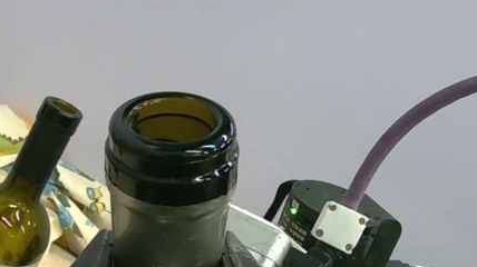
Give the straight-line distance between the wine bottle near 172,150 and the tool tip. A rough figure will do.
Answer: 6 centimetres
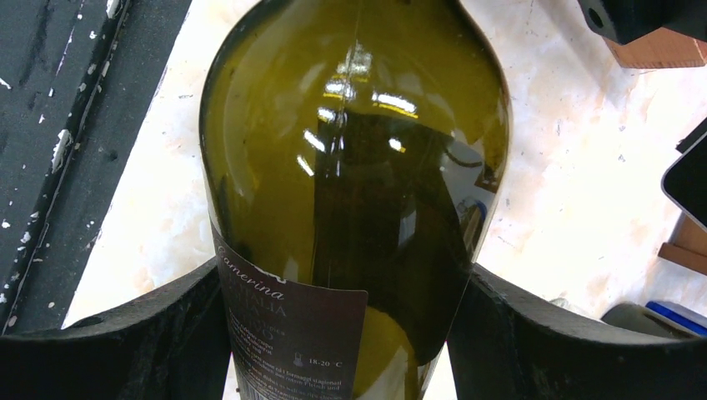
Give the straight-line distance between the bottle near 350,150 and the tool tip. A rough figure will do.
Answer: 9 centimetres
